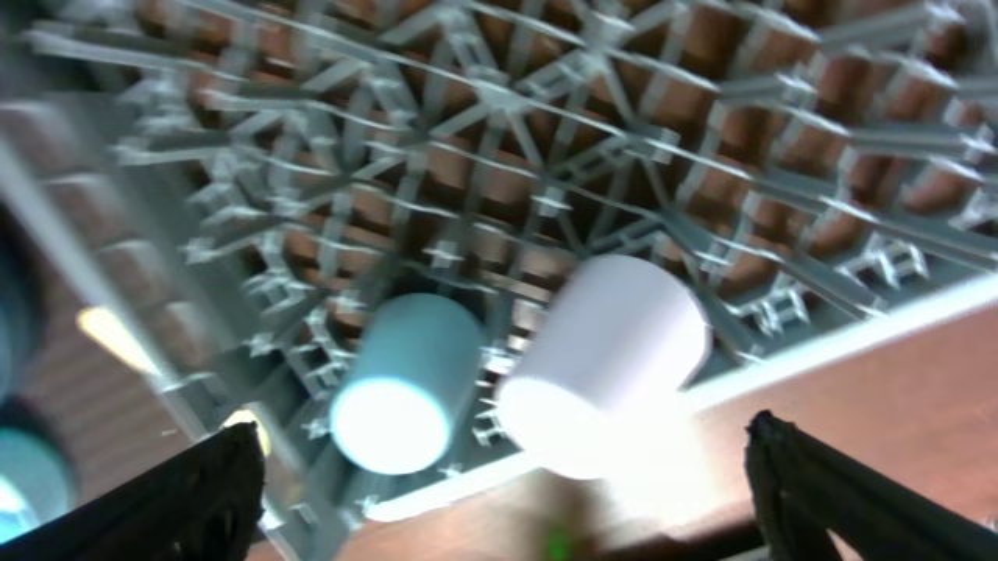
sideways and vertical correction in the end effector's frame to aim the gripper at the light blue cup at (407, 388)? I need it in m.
left 0.041, then down 0.073

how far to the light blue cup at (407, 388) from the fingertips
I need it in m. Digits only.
0.146

